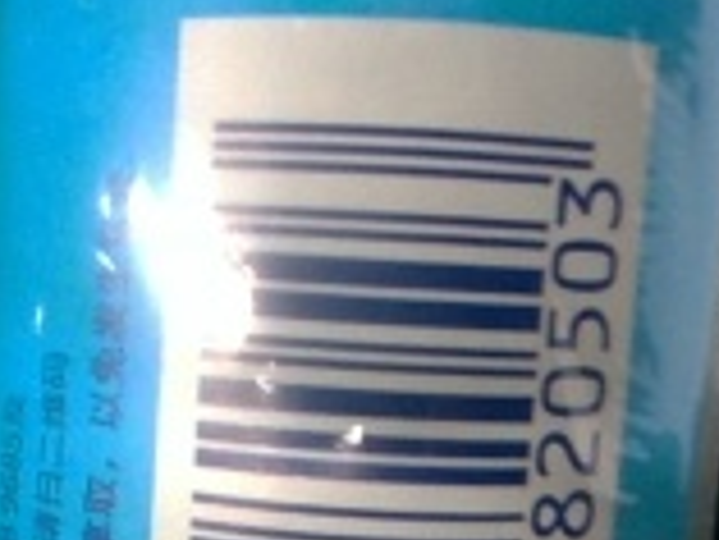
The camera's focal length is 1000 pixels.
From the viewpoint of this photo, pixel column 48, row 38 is 57 millimeters away.
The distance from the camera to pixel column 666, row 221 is 61 millimeters.
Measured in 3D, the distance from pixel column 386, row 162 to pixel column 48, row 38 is 21 millimeters.
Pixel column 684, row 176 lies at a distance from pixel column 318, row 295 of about 23 millimeters.
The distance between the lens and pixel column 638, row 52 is 58 millimeters.
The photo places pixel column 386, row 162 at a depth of 54 millimeters.
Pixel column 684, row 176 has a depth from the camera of 62 millimeters.
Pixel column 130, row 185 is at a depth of 54 millimeters.
